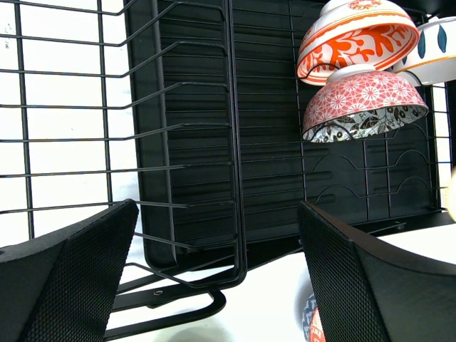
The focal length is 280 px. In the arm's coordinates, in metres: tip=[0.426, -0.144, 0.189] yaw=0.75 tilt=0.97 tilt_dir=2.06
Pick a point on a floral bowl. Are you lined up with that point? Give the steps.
Floral bowl: pixel (363, 100)
Going straight down, the gripper lands at: (170, 195)
Gap right in the image ≈ 0.141 m
Gap up in the image ≈ 0.084 m
Image right, in the arm's axes = (cos(yaw), sin(yaw)) = (cos(0.75), sin(0.75)) = (0.732, 0.682)
Image up, in the arm's axes = (-sin(yaw), cos(yaw)) = (-0.682, 0.732)
Move = gap right * image right + gap up * image up = 0.141 * (0.732, 0.682) + 0.084 * (-0.682, 0.732) = (0.046, 0.158) m
New position = tip + move = (0.426, -0.144) + (0.046, 0.158) = (0.472, 0.014) m
Length of the move = sqrt(0.046^2 + 0.158^2) = 0.165 m
Lined up (within 0.02 m)? 0.165 >= 0.02, so no
